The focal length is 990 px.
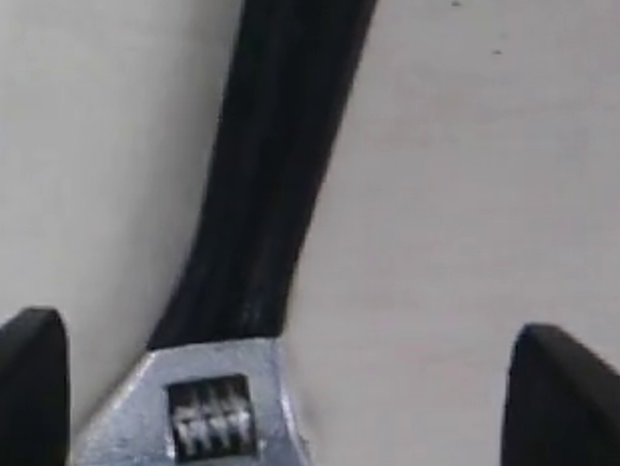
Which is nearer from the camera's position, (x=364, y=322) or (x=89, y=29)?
(x=89, y=29)

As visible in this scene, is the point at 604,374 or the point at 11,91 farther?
the point at 11,91

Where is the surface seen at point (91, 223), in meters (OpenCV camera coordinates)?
(-0.040, -0.002, 0.179)

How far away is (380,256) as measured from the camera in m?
0.19

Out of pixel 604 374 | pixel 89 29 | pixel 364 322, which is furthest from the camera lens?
pixel 364 322

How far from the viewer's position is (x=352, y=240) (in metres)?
0.19

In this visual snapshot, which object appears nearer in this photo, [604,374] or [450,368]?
[604,374]

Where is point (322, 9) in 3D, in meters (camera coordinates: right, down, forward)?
(0.002, -0.038, 0.168)

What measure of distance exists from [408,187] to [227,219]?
0.03 metres

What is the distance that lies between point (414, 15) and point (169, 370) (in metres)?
0.08

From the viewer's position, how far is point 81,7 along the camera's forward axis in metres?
0.17

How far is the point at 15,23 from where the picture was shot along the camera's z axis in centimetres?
16.5

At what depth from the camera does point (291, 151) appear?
177mm

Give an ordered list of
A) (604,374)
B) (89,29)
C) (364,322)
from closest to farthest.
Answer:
(604,374) → (89,29) → (364,322)

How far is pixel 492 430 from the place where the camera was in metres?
0.20

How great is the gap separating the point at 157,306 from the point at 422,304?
50mm

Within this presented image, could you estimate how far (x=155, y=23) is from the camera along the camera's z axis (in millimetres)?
167

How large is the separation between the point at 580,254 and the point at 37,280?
0.10m

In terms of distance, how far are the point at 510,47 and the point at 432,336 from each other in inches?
2.25

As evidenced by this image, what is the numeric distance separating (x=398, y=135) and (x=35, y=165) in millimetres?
66

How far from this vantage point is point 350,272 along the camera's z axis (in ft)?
0.62

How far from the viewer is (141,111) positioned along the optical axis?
0.17 meters

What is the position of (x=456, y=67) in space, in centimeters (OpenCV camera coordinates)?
(2.6, -3.0, 17.6)
